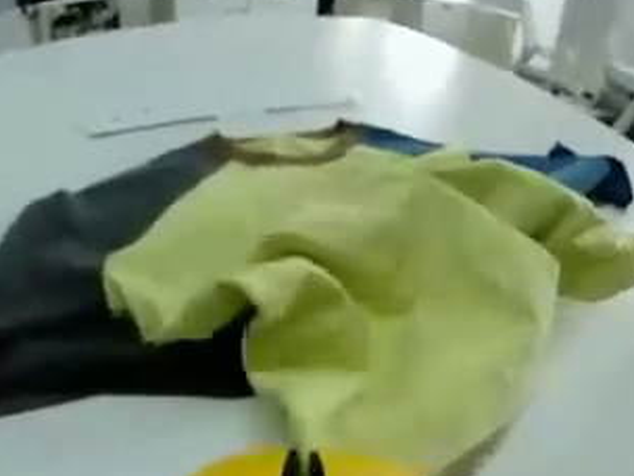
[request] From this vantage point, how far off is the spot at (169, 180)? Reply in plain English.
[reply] Maybe 306 millimetres.
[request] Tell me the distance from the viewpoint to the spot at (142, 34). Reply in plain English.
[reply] Approximately 760 millimetres.
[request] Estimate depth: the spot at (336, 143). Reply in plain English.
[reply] Around 377 millimetres.
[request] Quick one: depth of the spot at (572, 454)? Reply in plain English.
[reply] Around 162 millimetres.
